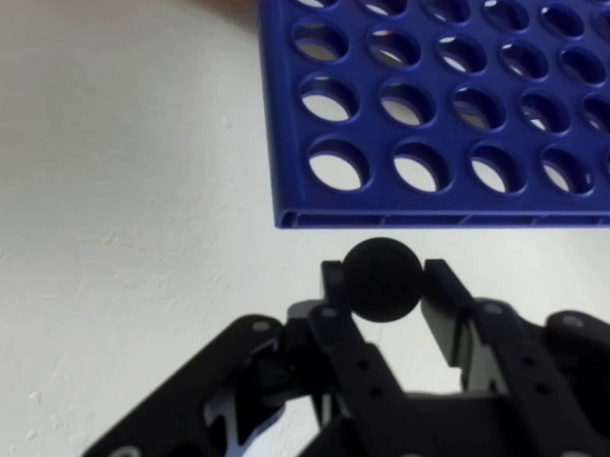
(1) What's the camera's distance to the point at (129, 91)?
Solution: Maybe 31.0 cm.
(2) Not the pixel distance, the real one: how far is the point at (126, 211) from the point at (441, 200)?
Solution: Roughly 19.0 cm in a straight line.
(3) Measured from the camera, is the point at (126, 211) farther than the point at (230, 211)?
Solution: No
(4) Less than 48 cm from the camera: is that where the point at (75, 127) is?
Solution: Yes
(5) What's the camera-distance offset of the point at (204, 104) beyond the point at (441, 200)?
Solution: The point at (204, 104) is 16.4 cm farther back.
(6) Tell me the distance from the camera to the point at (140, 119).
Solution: Roughly 30.8 cm.
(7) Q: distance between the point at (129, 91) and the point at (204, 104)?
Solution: About 5.4 cm apart.
